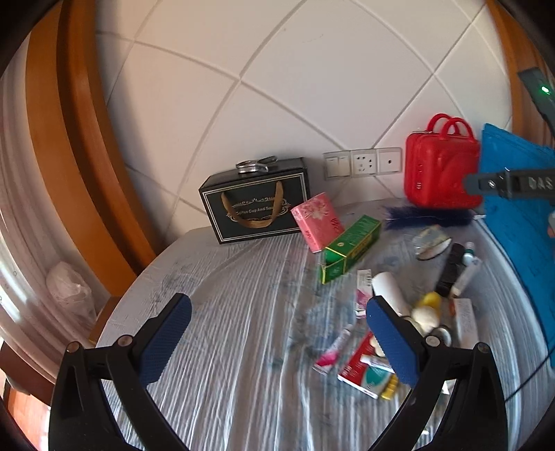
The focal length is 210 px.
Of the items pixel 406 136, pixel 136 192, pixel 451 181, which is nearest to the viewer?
pixel 451 181

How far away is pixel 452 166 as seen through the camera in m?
0.39

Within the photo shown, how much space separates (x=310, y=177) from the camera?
1.946ft

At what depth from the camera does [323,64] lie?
41.2 cm

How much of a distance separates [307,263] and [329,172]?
28.0cm

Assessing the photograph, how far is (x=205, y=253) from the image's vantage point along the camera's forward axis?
569 mm

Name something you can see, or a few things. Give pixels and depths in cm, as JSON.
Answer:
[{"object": "pale striped cloth", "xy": [225, 312], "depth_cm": 39.3}]

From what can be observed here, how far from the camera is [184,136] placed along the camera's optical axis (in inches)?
20.81

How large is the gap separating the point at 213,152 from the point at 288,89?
0.27m

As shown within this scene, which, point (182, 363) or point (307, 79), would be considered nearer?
point (182, 363)

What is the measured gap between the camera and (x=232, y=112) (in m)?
0.50

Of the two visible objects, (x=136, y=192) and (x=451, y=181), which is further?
(x=136, y=192)

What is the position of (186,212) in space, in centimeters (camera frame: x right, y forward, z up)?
(-30.0, 66.7, 7.5)

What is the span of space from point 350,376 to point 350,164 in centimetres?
52.6

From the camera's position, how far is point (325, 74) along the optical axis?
1.404 feet

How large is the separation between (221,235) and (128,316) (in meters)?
0.34

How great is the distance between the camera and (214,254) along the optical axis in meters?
0.56

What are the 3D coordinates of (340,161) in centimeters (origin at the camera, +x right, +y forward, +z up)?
(18.0, 55.8, 20.6)
